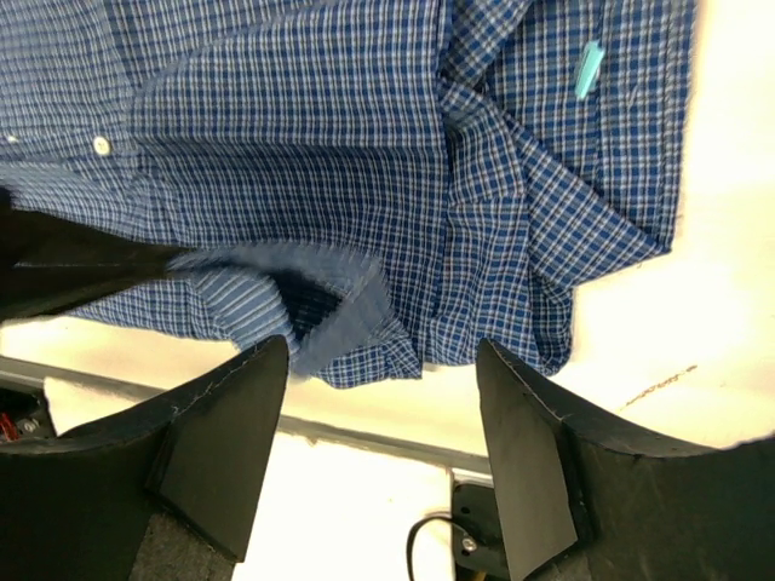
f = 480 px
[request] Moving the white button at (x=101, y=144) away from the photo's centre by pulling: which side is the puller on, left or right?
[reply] left
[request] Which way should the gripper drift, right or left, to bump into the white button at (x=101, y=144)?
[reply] left
